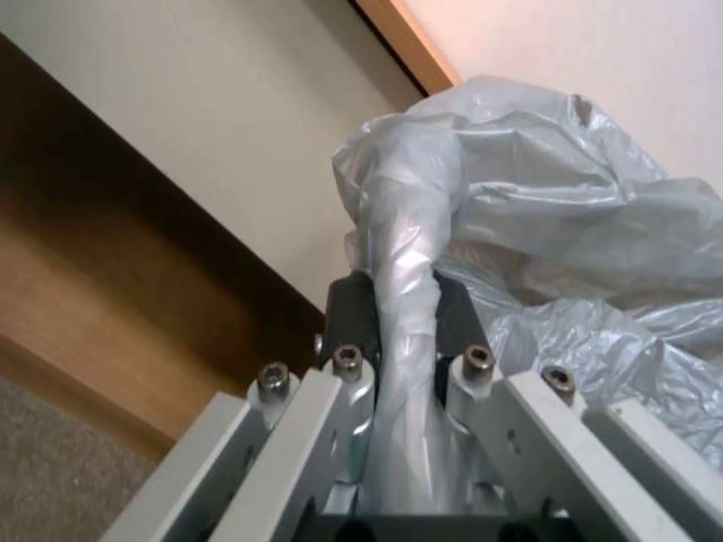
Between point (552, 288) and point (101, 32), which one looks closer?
point (552, 288)

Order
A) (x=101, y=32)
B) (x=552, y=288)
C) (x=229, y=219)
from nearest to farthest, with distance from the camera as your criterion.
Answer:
(x=552, y=288) → (x=101, y=32) → (x=229, y=219)

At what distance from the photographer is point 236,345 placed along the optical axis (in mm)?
492

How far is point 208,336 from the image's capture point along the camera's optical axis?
1.534ft

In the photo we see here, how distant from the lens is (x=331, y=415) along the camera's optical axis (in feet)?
0.265

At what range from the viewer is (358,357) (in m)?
0.098

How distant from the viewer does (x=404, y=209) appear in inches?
4.91

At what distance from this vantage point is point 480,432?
9.4 centimetres

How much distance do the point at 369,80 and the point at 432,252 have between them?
12.4cm

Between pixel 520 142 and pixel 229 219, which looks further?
pixel 229 219

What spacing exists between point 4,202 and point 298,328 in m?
0.368

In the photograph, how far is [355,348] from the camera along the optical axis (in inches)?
3.92

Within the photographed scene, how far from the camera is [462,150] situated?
5.84 inches

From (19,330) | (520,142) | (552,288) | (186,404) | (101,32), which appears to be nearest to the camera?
(520,142)

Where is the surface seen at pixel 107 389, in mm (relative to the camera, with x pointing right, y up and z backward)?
(-253, -88, -358)

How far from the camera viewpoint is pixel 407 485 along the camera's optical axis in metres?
0.095

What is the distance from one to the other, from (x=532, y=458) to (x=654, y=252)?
0.456ft

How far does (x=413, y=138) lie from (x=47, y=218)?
1.480ft

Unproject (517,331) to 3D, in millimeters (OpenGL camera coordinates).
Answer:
(73, -21, -172)

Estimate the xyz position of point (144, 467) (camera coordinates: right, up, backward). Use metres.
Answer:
(-0.244, -0.165, -0.404)

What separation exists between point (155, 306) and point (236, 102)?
0.970 ft

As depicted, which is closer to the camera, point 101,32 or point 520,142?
point 520,142

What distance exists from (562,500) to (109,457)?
45.9 centimetres
